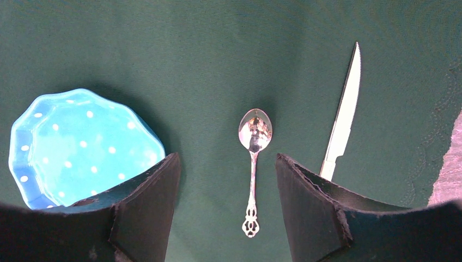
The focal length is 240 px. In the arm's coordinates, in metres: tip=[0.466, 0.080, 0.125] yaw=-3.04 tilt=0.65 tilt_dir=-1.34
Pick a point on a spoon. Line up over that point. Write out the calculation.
Spoon: pixel (255, 128)
Spot straight below the gripper: (238, 123)
Gap right in the picture: about 0.019 m
Gap up in the picture: about 0.000 m
Picture right, in the arm's axes = (cos(yaw), sin(yaw)) = (cos(-3.04), sin(-3.04)) = (-0.995, -0.101)
Picture up, in the arm's axes = (-sin(yaw), cos(yaw)) = (0.101, -0.995)
Move = gap right * picture right + gap up * picture up = 0.019 * (-0.995, -0.101) + 0.000 * (0.101, -0.995) = (-0.019, -0.002) m
Goal = tip + move = (0.466, 0.080) + (-0.019, -0.002) = (0.447, 0.078) m
Length of the move = sqrt((-0.019)^2 + (-0.002)^2) = 0.019 m
Lined up before the move (within 0.02 m)? 0.019 < 0.02, so yes
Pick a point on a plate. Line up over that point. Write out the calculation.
Plate: pixel (84, 144)
Spot straight below the gripper: (238, 123)
Gap right in the picture: about -0.180 m
Gap up in the picture: about -0.029 m
Picture right, in the arm's axes = (cos(yaw), sin(yaw)) = (cos(-3.04), sin(-3.04)) = (-0.995, -0.101)
Picture up, in the arm's axes = (-sin(yaw), cos(yaw)) = (0.101, -0.995)
Move = gap right * picture right + gap up * picture up = -0.180 * (-0.995, -0.101) + (-0.029) * (0.101, -0.995) = (0.176, 0.047) m
Goal = tip + move = (0.466, 0.080) + (0.176, 0.047) = (0.642, 0.127) m
Length of the move = sqrt(0.176^2 + 0.047^2) = 0.182 m
Lined up before the move (within 0.02 m)? 0.182 >= 0.02, so no
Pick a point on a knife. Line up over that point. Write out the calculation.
Knife: pixel (347, 106)
Spot straight below the gripper: (238, 123)
Gap right in the picture: about 0.111 m
Gap up in the picture: about 0.020 m
Picture right, in the arm's axes = (cos(yaw), sin(yaw)) = (cos(-3.04), sin(-3.04)) = (-0.995, -0.101)
Picture up, in the arm's axes = (-sin(yaw), cos(yaw)) = (0.101, -0.995)
Move = gap right * picture right + gap up * picture up = 0.111 * (-0.995, -0.101) + 0.020 * (0.101, -0.995) = (-0.108, -0.031) m
Goal = tip + move = (0.466, 0.080) + (-0.108, -0.031) = (0.358, 0.049) m
Length of the move = sqrt((-0.108)^2 + (-0.031)^2) = 0.112 m
Lined up before the move (within 0.02 m)? 0.112 >= 0.02, so no
